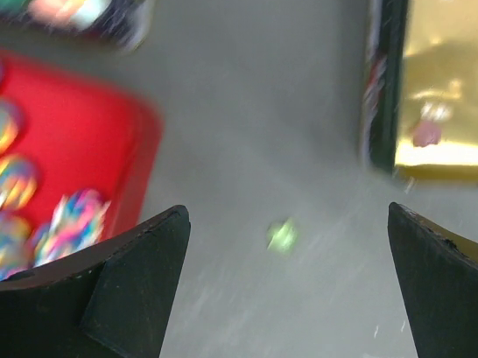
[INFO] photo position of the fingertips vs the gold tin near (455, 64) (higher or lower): lower
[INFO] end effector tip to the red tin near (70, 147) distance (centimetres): 14.7
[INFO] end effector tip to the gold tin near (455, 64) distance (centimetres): 16.4
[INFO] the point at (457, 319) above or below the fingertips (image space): below
